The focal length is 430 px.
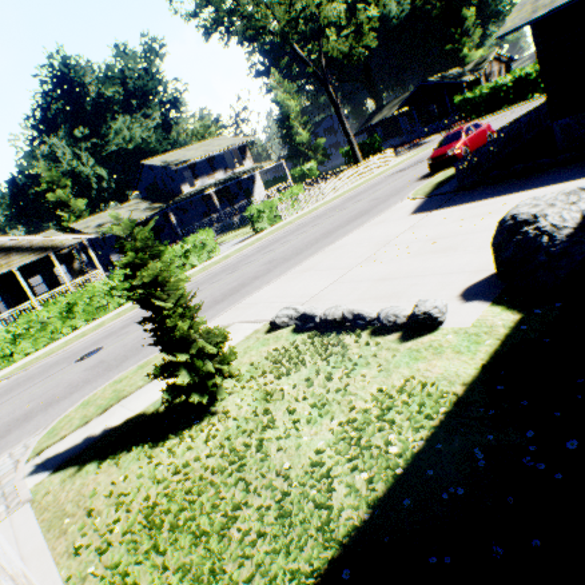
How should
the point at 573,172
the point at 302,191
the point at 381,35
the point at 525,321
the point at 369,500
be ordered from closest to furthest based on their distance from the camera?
the point at 369,500 < the point at 525,321 < the point at 573,172 < the point at 302,191 < the point at 381,35

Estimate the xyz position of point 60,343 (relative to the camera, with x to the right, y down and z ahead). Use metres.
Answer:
(-11.02, 2.44, 20.22)

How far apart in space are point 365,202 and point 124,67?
5708 centimetres

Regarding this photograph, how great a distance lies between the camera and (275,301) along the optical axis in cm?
1230

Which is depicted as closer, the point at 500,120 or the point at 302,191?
the point at 302,191

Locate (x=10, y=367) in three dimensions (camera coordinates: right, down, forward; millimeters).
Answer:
(-13127, 3504, 19736)

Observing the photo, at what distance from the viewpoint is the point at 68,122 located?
6007 cm

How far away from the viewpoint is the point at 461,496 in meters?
3.96

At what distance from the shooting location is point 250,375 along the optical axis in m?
8.22

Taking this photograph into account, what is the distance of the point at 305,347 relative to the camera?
853 cm

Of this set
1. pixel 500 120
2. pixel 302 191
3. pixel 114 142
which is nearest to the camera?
pixel 302 191

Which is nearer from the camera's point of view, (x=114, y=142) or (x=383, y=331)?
(x=383, y=331)

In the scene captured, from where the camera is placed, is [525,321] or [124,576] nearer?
[124,576]

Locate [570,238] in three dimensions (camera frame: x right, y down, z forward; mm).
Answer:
(3982, -774, 6151)

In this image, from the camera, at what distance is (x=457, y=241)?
429 inches

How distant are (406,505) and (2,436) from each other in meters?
11.2

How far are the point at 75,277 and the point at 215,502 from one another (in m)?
35.6

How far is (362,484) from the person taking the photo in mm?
4574

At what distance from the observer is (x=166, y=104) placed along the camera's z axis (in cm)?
5905

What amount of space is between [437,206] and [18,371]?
18218 millimetres

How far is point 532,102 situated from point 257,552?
1864 inches

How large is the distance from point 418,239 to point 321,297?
360 cm

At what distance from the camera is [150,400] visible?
8.98 m
